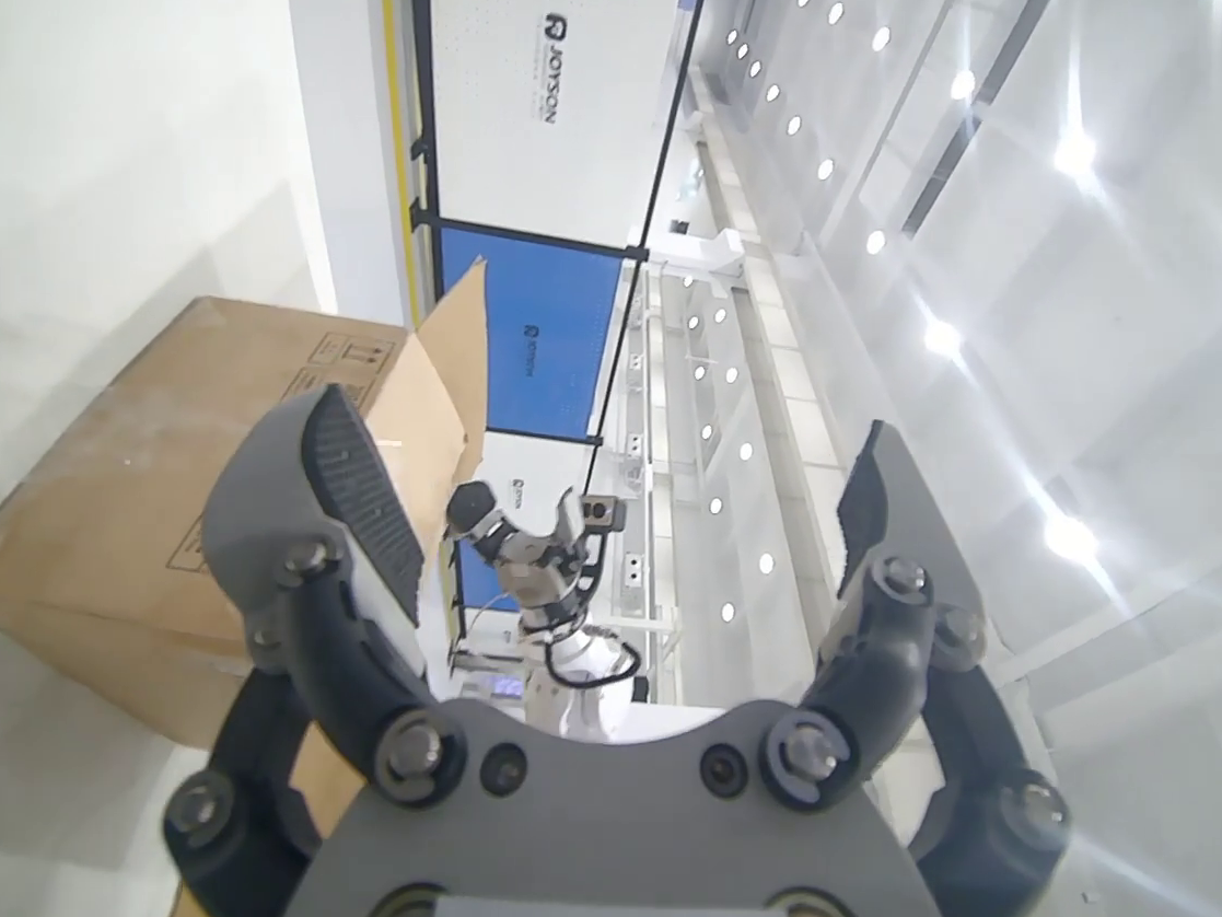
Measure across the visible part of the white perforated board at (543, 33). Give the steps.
Real size ≈ 93.9 cm
Edge pixels: (432, 16), (667, 54)
Size in pixels = √((667 - 432)² + (54 - 16)²) = 238 px
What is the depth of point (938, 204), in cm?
473.2
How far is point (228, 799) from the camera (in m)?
0.063
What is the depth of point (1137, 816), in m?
2.711
